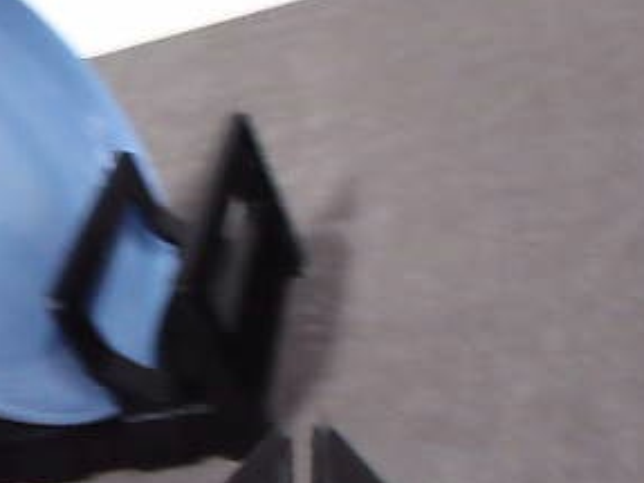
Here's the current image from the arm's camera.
### Check whether the distance from the camera to point (606, 436) is below 70 cm. Reply YES or NO.
YES

### Check whether the distance from the camera to point (382, 131) is below 100 cm. Reply YES or NO.
YES

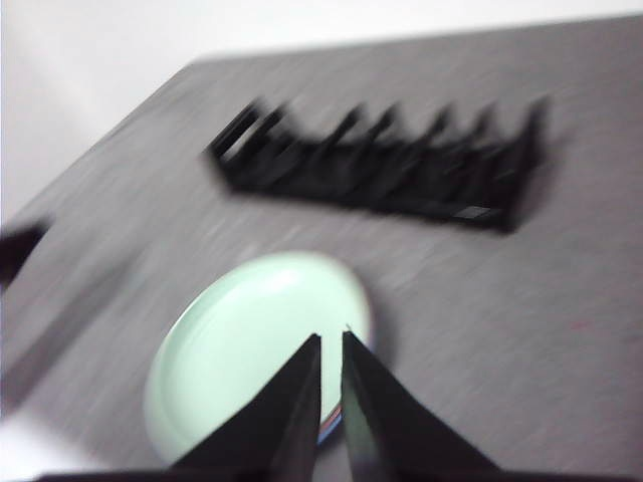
### Check whether the distance from the camera to the green plate at pixel (252, 342) is below 70 cm. Reply YES or NO.
YES

### Check whether the distance from the camera to the rack at pixel (392, 166) is below 31 cm. Reply YES or NO.
NO

